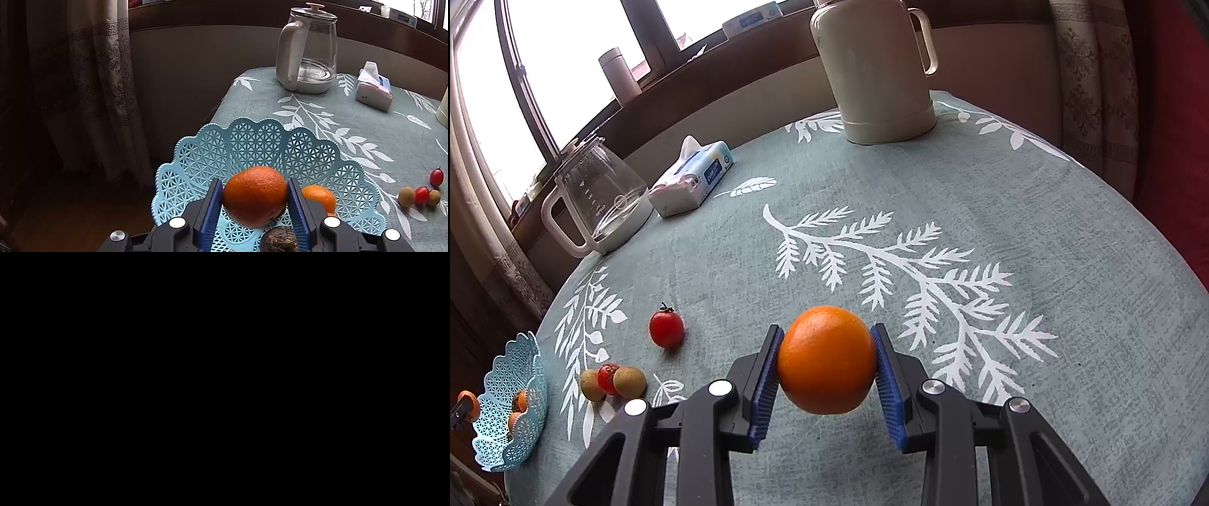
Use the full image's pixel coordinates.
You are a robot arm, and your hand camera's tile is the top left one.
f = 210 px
Query: Tell me how wide the orange located at [254, 196] is.
[A] 10.0 in
[B] 1.5 in
[C] 2.8 in
[D] 5.3 in
Result: B
Query: distance camera the basket located at [222, 154]
[A] 9.3 in
[B] 17.7 in
Result: A
